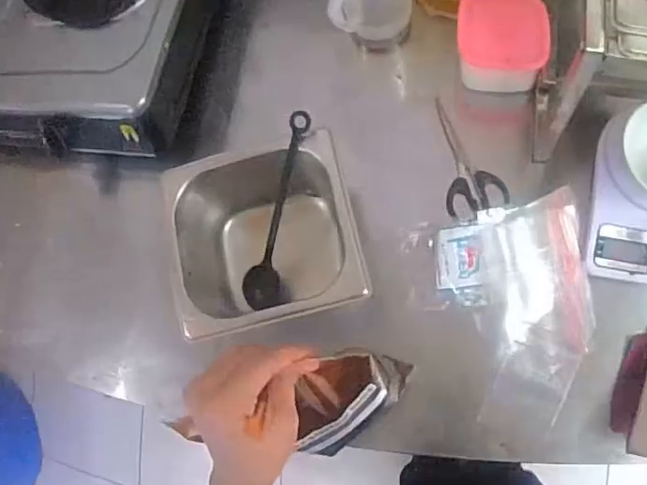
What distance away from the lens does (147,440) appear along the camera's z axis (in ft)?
4.436

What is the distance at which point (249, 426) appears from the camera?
0.325 metres

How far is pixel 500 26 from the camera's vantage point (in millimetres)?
541

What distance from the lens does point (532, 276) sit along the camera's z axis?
1.766 feet

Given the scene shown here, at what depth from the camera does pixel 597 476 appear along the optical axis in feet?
3.866

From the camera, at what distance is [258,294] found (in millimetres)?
573

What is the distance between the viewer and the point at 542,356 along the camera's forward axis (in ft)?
1.734

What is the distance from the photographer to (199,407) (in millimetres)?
349
